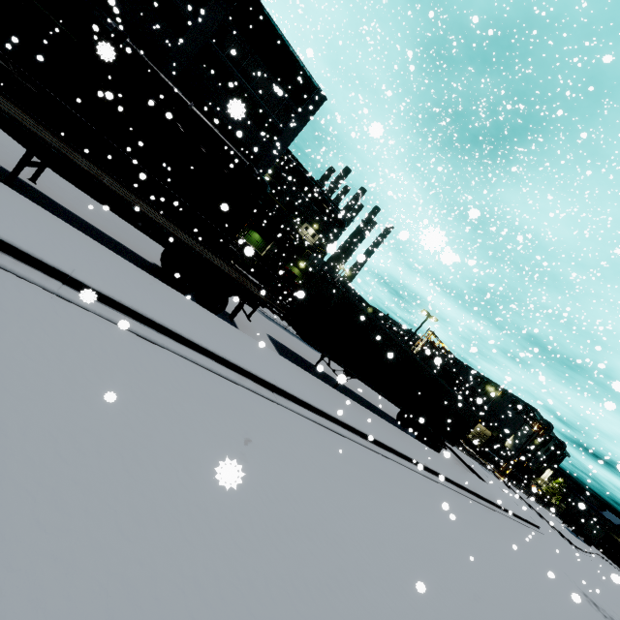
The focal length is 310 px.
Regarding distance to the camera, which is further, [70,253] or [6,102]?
[6,102]

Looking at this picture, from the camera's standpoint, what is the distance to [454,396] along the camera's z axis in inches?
752

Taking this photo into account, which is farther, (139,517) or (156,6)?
(156,6)

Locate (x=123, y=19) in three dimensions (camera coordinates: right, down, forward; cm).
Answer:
(-1088, -1692, 1808)

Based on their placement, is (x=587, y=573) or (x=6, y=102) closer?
(x=6, y=102)

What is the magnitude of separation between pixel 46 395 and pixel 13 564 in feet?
5.56

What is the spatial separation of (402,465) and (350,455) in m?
4.22

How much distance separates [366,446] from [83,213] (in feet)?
40.6

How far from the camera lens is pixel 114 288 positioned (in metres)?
6.11

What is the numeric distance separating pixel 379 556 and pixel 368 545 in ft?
0.76

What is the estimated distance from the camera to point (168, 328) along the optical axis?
20.7 ft

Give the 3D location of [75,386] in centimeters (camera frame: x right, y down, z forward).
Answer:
(-280, 91, 369)

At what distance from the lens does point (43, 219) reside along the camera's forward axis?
6480 mm

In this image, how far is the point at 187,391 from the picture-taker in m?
5.31

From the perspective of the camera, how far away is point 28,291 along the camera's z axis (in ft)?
15.0

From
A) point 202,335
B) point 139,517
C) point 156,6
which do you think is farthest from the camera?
point 156,6

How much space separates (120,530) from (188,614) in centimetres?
88

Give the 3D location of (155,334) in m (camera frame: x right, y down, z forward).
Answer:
(-3.03, 0.48, 6.08)

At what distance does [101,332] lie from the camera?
16.3ft

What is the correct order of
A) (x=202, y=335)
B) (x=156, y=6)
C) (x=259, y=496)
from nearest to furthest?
(x=259, y=496) < (x=202, y=335) < (x=156, y=6)

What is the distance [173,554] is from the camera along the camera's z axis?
2826 millimetres

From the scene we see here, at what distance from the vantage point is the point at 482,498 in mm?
17016

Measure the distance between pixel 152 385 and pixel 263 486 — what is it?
7.48 ft
